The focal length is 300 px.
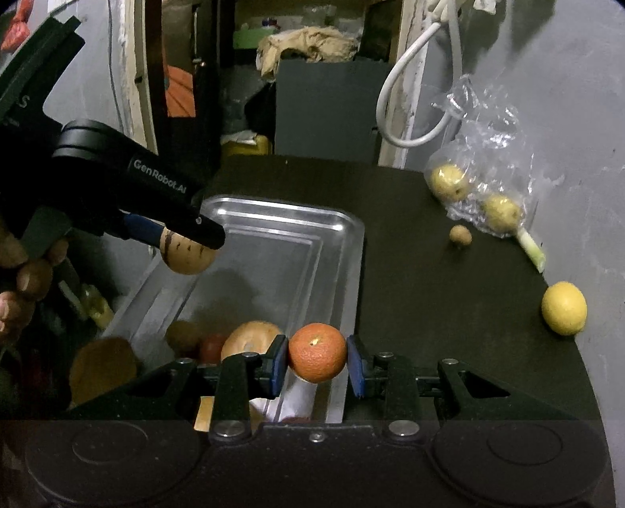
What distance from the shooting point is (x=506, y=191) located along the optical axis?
34.9 centimetres

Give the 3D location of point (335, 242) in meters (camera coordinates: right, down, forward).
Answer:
(0.025, -0.013, 0.331)

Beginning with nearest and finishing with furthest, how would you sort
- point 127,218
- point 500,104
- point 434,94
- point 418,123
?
1. point 127,218
2. point 500,104
3. point 434,94
4. point 418,123

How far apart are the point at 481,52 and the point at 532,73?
197mm

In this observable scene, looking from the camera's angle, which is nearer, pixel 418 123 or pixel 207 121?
pixel 418 123

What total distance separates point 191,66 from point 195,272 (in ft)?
4.97

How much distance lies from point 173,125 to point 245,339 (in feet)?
5.61

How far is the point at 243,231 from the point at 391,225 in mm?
183

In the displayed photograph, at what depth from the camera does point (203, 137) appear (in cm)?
148.6

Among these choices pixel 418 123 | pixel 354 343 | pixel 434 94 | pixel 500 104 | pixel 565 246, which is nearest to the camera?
pixel 354 343

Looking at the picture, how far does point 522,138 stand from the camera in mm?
319

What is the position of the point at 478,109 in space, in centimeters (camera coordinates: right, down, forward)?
(25.7, -23.1, 37.5)

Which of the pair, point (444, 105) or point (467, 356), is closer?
point (467, 356)

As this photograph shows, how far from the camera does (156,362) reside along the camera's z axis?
0.21 metres

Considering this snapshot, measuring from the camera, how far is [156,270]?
27.0 centimetres

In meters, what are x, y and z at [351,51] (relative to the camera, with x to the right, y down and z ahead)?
(0.179, -0.970, 1.175)

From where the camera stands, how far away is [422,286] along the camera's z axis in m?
0.29

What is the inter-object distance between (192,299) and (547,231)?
17.71 inches

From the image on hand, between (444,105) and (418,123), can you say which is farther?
(418,123)

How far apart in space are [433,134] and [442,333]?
0.53 metres

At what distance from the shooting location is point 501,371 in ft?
0.71

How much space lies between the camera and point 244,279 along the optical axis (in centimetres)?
28.5

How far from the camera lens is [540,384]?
20.2 centimetres
